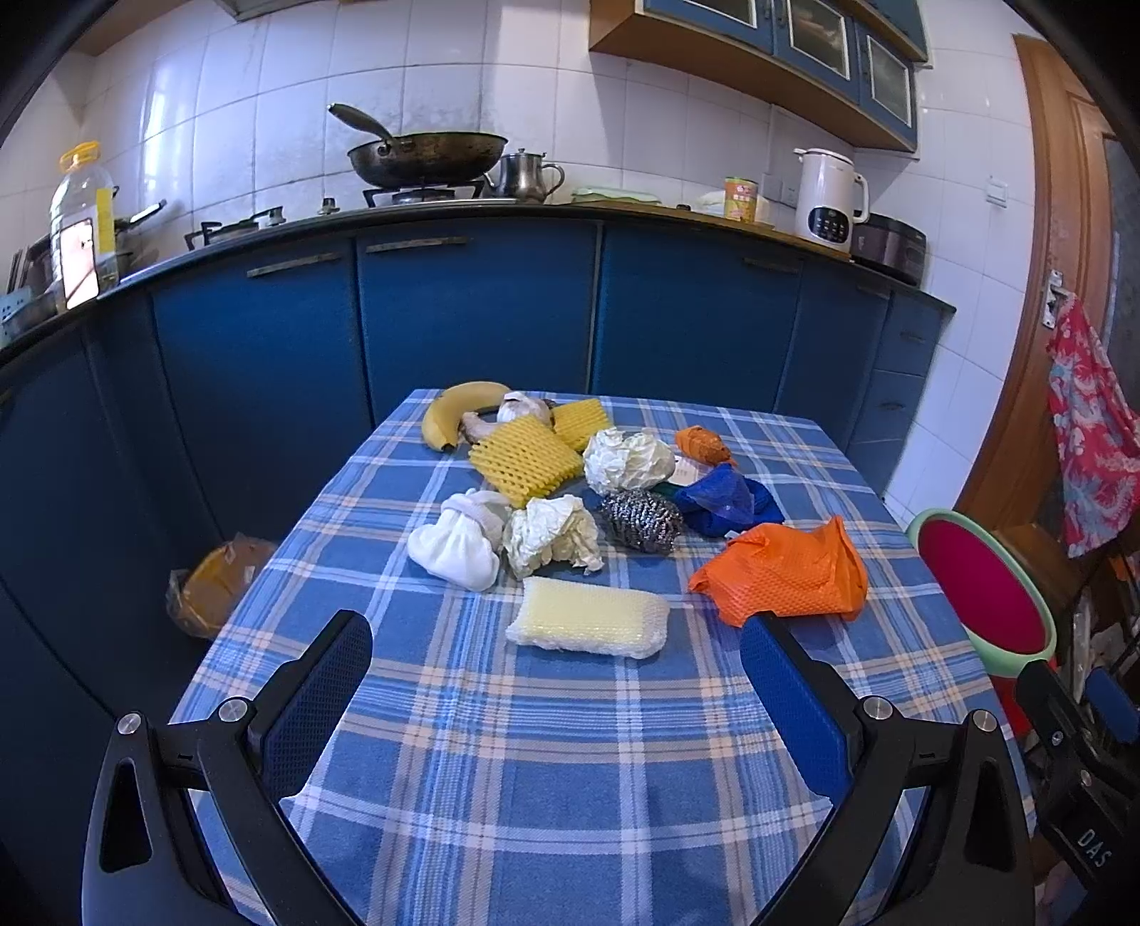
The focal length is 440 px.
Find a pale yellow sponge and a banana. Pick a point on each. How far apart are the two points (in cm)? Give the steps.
Pale yellow sponge: at (560, 615), depth ≈ 23.4 cm
Banana: at (469, 397), depth ≈ 46.6 cm
Offset across the image ≈ 19.5 cm
Depth offset = 46.6 − 23.4 = 23.2 cm
Straight-line distance = √(offset across the image² + depth offset²) = √(19.5² + 23.2²) = 30.3 cm
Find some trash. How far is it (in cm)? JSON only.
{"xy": [781, 570], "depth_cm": 22.9}
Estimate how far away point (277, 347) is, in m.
0.562
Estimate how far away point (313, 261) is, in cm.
50.7
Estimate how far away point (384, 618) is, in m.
0.247
